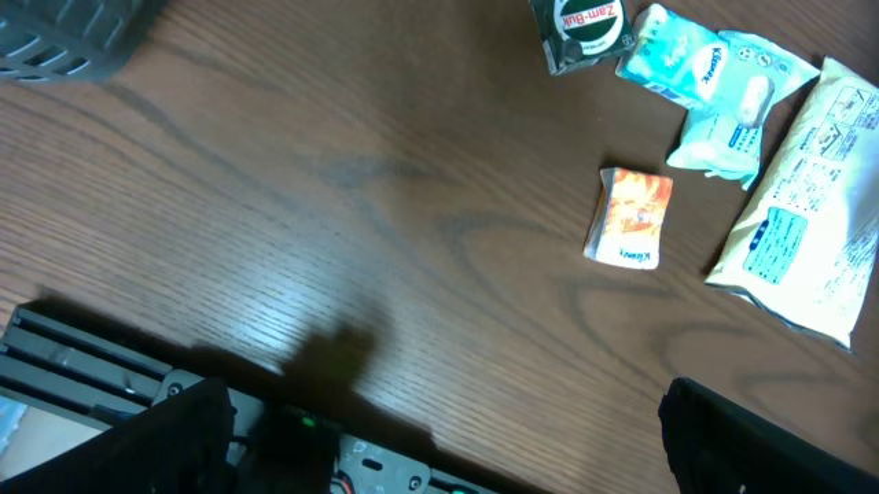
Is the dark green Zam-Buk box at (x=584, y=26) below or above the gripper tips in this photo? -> above
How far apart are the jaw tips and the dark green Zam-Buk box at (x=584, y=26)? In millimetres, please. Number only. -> 323
